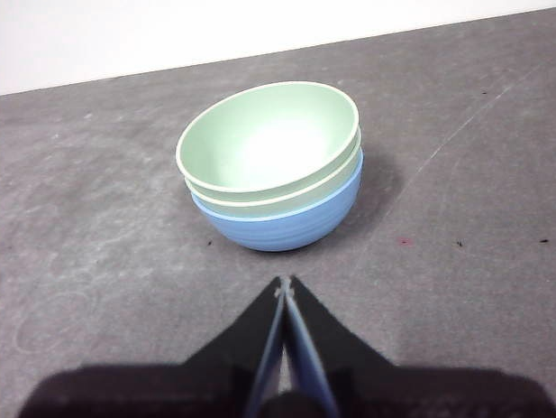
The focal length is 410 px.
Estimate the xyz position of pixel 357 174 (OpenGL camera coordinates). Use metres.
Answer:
(0.056, 0.024, -0.288)

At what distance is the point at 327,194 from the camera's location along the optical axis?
0.884 feet

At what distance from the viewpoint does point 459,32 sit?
0.622 m

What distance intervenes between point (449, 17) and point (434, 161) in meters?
0.413

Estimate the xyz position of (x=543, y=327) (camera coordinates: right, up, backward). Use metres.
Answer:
(0.148, -0.066, -0.224)

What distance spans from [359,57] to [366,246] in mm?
428

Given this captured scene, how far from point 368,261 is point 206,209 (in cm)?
12.1

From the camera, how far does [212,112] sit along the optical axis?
1.106ft

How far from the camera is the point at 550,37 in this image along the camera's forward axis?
0.534m

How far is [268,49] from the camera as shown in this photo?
747 mm

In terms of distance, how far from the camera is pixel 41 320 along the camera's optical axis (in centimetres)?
31.7

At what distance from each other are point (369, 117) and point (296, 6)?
0.339 meters

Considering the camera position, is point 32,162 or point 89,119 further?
point 89,119

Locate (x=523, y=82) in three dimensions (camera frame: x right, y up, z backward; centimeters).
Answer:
(27.3, 14.1, -45.0)

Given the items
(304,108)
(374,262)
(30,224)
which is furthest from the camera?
(30,224)

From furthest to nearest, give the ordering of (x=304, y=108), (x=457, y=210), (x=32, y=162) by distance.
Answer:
(x=32, y=162) → (x=304, y=108) → (x=457, y=210)

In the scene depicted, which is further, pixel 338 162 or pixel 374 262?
pixel 374 262

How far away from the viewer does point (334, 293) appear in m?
0.275

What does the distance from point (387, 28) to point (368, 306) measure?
57.6 cm

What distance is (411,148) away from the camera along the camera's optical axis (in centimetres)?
39.5

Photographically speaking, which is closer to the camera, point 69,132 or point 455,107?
point 455,107

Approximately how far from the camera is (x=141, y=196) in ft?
1.437

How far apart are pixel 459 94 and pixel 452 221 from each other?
22.4cm
